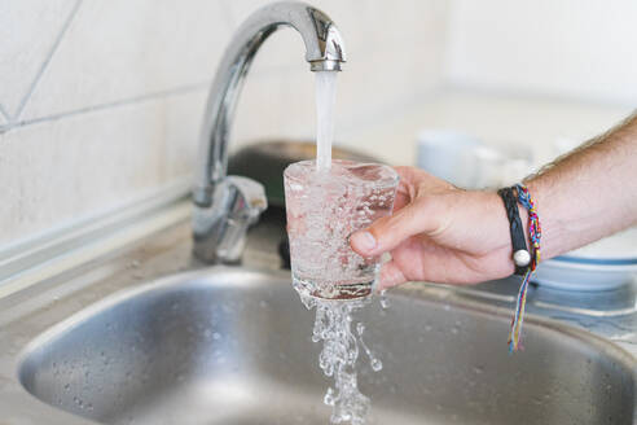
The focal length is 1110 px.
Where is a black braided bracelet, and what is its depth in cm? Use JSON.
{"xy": [515, 231], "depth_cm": 79.1}
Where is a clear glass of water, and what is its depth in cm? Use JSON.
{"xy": [334, 224], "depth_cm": 71.7}
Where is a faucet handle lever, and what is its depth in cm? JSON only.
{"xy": [228, 219], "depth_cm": 90.3}
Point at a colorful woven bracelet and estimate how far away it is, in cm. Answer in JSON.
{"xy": [534, 263], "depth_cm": 79.9}
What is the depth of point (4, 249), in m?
0.825
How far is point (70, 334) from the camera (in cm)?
80.2
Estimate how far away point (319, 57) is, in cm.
73.2
